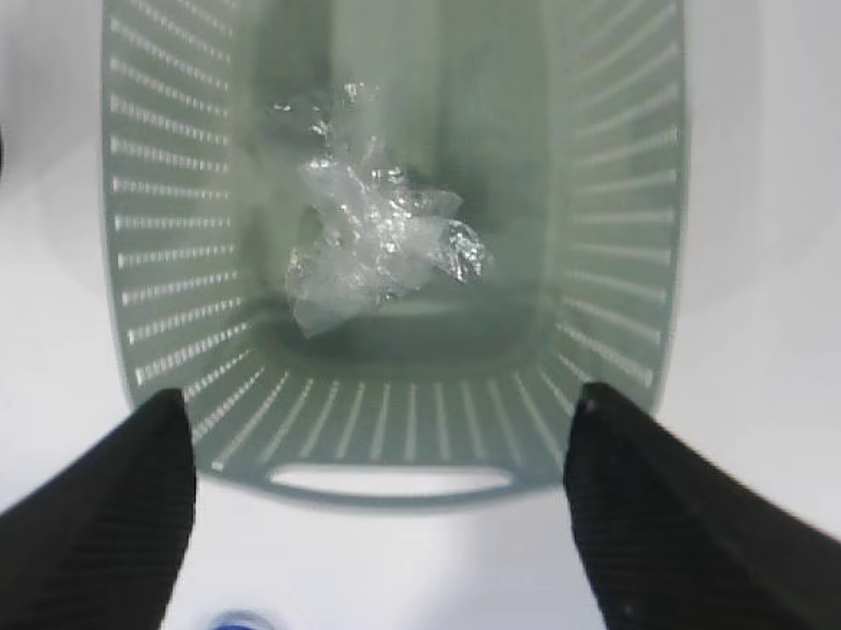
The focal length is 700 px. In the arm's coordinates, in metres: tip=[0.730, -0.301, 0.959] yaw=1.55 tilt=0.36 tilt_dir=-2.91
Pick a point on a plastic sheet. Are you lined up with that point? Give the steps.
Plastic sheet: pixel (373, 242)
Spot straight below the gripper: (405, 289)
Offset right in the picture ~ -0.013 m
Offset up in the picture ~ 0.019 m
Picture right, in the arm's axes = (cos(yaw), sin(yaw)) = (cos(1.55), sin(1.55)) = (0.021, 1.000)
Picture up, in the arm's axes = (-sin(yaw), cos(yaw)) = (-1.000, 0.021)
Move = offset right * picture right + offset up * picture up = -0.013 * (0.021, 1.000) + 0.019 * (-1.000, 0.021) = (-0.019, -0.013) m
Goal = tip + move = (0.730, -0.301) + (-0.019, -0.013) = (0.711, -0.314) m
Distance to move = sqrt((-0.019)**2 + (-0.013)**2) = 0.023 m
Lined up (within 0.02 m)? 0.023 >= 0.02, so no
